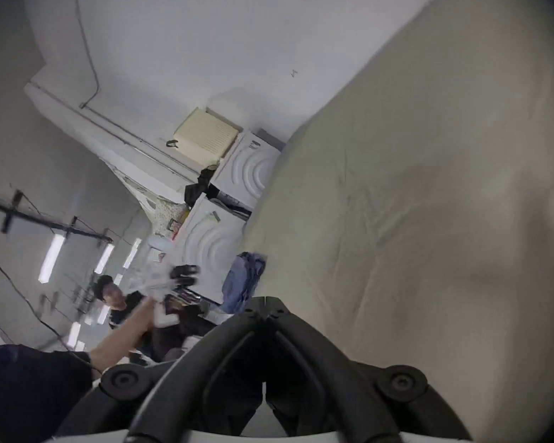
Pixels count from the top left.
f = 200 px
Is pixel column 120, row 108 in front of pixel column 218, row 39, as seen from the camera? Write 1 for yes and 0 for no. -> 0
depth from camera for pixel column 121, row 179
Answer in m. -> 2.76 m
Is pixel column 335, row 78 or pixel column 119, row 237 the nearer one? -> pixel column 335, row 78
Which of these two is further from the camera: pixel column 120, row 112, pixel column 99, row 270? -> pixel column 99, row 270
